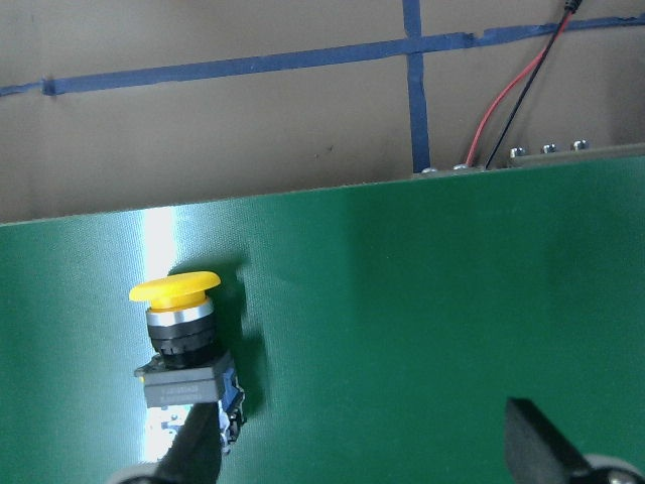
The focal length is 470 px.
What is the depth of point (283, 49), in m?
0.29
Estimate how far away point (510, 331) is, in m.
0.22
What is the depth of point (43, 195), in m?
0.31
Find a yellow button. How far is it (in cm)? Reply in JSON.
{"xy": [179, 291], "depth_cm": 21.4}
